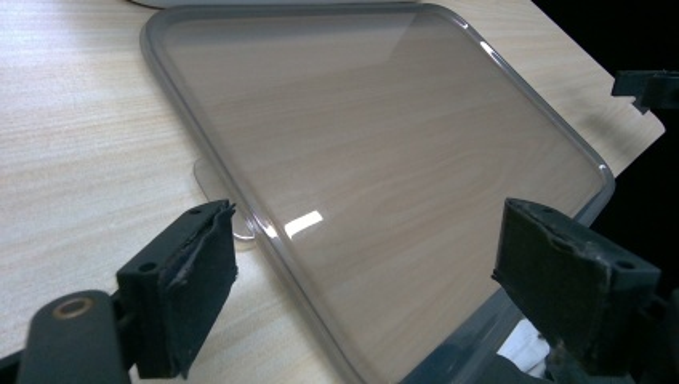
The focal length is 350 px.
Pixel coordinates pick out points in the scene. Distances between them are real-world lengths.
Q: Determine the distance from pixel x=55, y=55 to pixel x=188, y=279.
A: ~15.1 cm
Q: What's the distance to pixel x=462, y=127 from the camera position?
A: ~26.4 cm
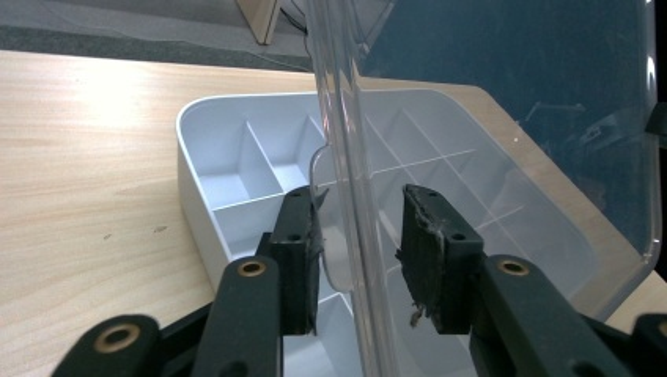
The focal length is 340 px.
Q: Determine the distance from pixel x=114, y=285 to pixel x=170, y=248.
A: ~4.1 cm
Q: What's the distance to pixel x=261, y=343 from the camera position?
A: ~4.9 cm
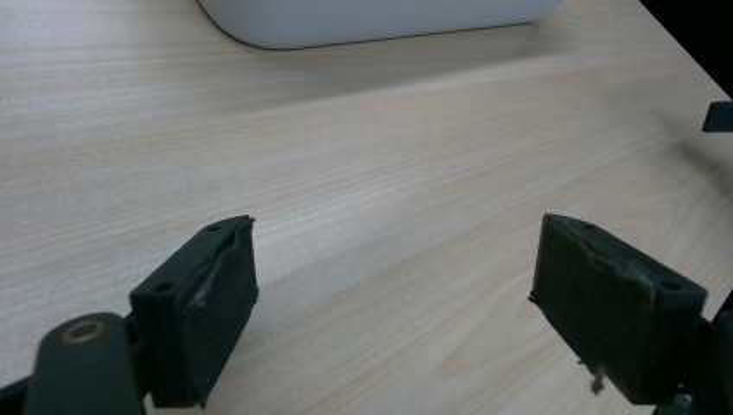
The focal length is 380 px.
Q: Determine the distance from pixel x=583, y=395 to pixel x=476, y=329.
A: ~5.8 cm
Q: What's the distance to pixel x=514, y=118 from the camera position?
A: ~24.0 cm
